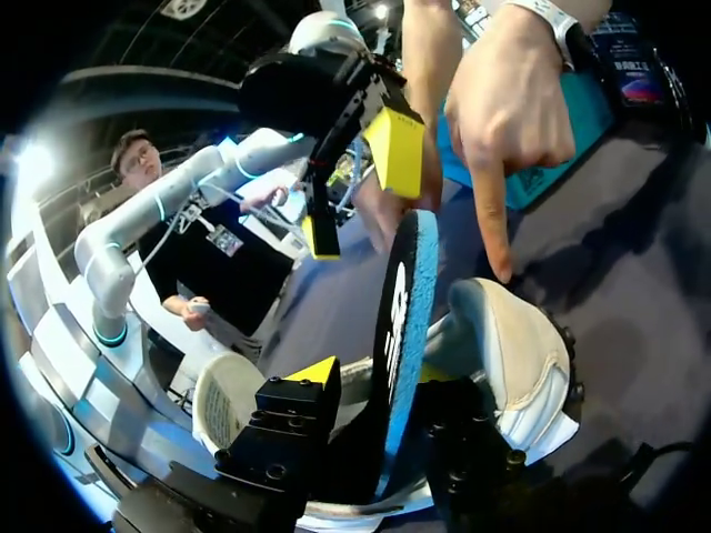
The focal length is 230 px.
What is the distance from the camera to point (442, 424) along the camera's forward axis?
0.205 feet

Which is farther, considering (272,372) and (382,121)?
(272,372)

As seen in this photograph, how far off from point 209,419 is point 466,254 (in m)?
0.289

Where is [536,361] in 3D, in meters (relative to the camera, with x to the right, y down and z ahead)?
(0.055, 0.030, 0.060)

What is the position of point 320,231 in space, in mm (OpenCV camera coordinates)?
(-39, -32, 175)

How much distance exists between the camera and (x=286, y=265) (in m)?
0.926

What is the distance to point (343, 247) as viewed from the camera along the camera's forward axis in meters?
0.660

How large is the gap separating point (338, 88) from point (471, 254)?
0.228 m

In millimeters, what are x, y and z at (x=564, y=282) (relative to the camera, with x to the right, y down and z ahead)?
(166, 8, 150)

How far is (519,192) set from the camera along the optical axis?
227mm

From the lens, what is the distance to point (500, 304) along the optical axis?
7.0cm

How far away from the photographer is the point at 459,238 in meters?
0.304

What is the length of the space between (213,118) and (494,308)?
21.622 ft

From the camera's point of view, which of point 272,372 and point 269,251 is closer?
point 272,372

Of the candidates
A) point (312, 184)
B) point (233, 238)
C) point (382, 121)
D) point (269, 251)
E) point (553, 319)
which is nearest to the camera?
point (382, 121)

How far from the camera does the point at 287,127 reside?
0.161 meters

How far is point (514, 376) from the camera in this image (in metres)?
0.059

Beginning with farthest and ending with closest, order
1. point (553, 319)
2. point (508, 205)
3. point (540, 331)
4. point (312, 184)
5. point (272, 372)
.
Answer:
point (272, 372) > point (508, 205) > point (312, 184) > point (553, 319) > point (540, 331)

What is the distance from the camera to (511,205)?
25.2 centimetres

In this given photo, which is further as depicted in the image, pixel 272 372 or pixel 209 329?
pixel 209 329

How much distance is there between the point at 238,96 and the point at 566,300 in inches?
11.92

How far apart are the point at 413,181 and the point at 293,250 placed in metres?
4.766

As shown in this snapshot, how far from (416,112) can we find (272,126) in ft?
0.415
